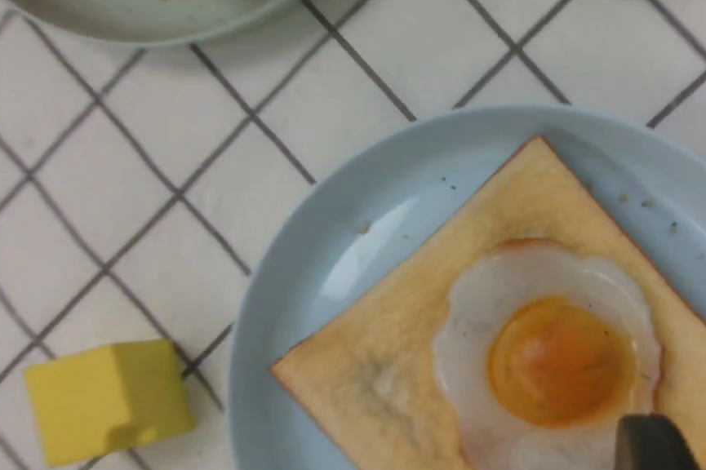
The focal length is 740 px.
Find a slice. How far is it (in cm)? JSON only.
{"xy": [354, 371], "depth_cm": 24.0}
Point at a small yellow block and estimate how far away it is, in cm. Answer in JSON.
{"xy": [108, 392], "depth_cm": 23.8}
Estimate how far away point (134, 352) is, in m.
0.247
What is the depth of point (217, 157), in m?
0.264
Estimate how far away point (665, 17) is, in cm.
23.3
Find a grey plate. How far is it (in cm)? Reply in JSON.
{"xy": [409, 179], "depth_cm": 24.8}
